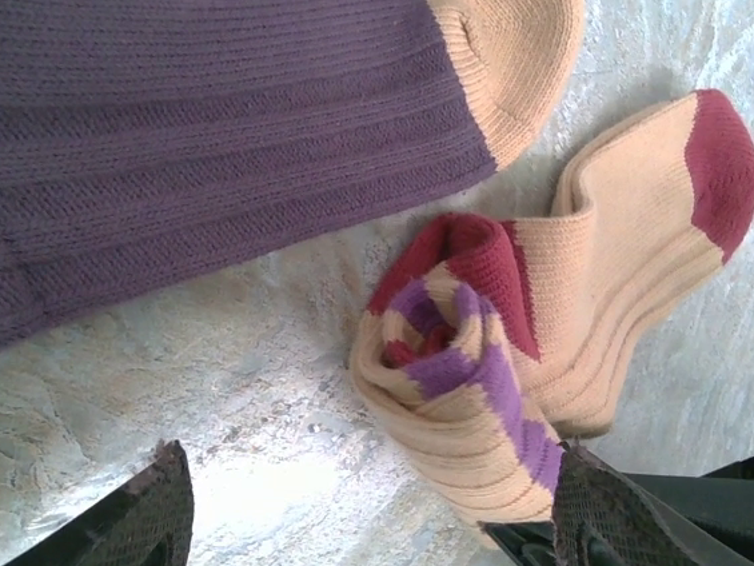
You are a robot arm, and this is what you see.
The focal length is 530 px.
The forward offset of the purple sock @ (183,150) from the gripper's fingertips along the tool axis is 3.6cm.
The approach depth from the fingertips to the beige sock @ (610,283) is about 9.9cm.
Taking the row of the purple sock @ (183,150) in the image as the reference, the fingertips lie below it.
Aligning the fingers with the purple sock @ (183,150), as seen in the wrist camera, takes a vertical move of 5.2cm up.
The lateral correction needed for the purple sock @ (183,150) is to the left.
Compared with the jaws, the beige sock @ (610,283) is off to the right.
